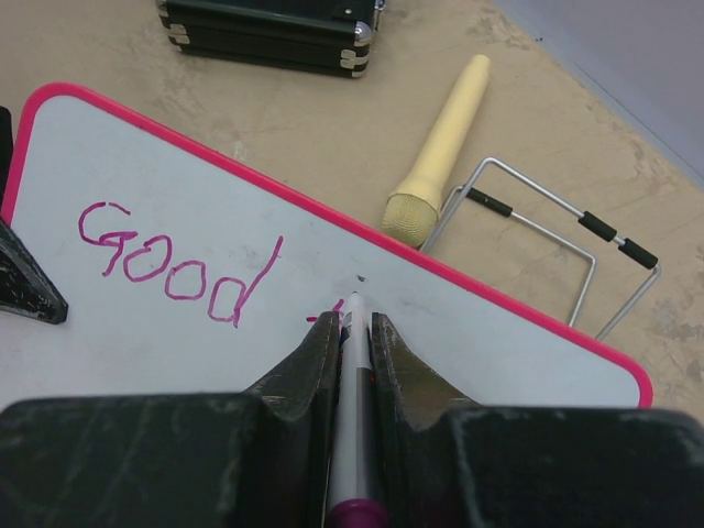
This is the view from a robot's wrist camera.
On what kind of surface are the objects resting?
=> A beige, mottled surface.
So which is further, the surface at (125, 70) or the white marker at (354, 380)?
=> the surface at (125, 70)
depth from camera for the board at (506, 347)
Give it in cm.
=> 21.1cm
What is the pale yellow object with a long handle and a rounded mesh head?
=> It is a microphone.
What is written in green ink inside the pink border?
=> The writing is not in green ink; the word "Good" is written in pink or magenta ink.
